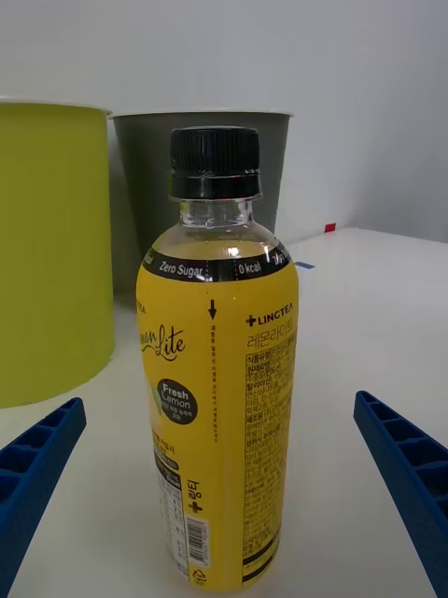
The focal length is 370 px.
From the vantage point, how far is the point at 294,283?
13.2 centimetres

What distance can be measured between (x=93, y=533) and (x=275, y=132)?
1.214 ft

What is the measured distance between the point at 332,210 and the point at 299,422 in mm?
648

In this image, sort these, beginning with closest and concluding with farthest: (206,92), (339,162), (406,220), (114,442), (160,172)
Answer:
(114,442) → (160,172) → (206,92) → (339,162) → (406,220)

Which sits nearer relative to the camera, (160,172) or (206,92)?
(160,172)

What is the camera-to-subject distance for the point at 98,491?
0.760 feet

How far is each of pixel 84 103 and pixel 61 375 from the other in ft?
1.03

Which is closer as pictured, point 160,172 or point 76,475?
point 76,475

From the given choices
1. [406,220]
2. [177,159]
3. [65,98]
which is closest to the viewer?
[177,159]

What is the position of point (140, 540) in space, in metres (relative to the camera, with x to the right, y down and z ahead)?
(-0.046, 0.133, 0.202)

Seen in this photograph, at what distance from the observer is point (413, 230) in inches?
44.10

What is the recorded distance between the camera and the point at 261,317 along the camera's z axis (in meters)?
0.12

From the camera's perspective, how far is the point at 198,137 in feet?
0.36

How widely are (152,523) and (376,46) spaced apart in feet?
2.93

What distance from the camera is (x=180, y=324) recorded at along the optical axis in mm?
120

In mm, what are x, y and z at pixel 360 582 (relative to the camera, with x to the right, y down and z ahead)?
(69, 140, 181)

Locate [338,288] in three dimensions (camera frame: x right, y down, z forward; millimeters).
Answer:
(171, -19, 541)

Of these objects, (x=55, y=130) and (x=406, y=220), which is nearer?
(x=55, y=130)

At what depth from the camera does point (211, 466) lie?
5.60 inches

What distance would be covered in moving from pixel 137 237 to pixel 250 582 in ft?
1.16

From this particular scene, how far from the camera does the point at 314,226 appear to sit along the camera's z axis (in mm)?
805

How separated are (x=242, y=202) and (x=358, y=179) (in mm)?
832

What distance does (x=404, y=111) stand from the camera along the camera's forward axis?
87.6 cm
